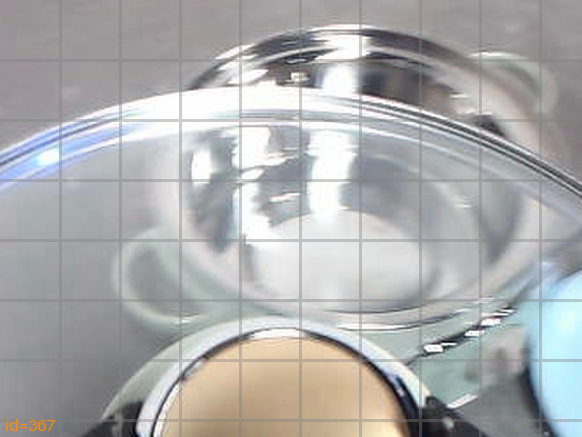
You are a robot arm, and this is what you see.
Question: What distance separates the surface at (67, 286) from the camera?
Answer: About 55.7 centimeters from the camera.

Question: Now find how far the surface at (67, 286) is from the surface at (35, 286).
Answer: That's roughly 2.3 centimeters.

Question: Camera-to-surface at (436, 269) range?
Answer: 40.7 centimeters from the camera.

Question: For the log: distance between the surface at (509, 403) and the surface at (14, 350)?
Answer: Around 32.9 centimeters, point to point.

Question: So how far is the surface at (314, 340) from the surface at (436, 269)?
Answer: I get 29.7 centimeters.

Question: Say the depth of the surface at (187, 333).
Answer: Its depth is about 43.7 centimeters.

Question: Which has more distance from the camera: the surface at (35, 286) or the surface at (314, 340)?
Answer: That's the surface at (35, 286).

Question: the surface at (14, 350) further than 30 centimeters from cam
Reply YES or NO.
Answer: YES

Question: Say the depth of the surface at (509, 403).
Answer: Looks like 51.0 centimeters.

